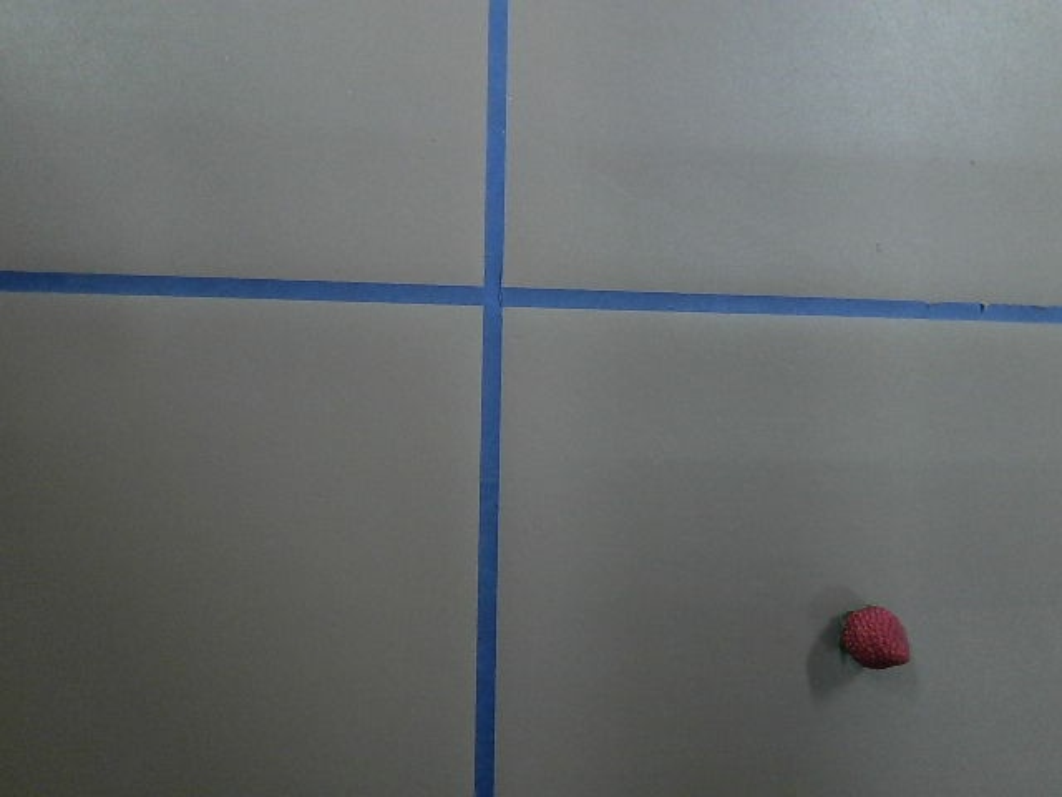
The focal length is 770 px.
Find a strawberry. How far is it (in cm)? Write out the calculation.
Location: (872, 638)
Opposite edges: (876, 606), (876, 668)
Size in pixels = 668 - 606 = 62 px
Real size: about 3.0 cm
Depth = focal length * real size / size in pixels = 770 * 3.0 / 62 = 37.3 cm
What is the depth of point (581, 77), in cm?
39.7
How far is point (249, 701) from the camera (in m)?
0.38
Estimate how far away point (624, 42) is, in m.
0.40
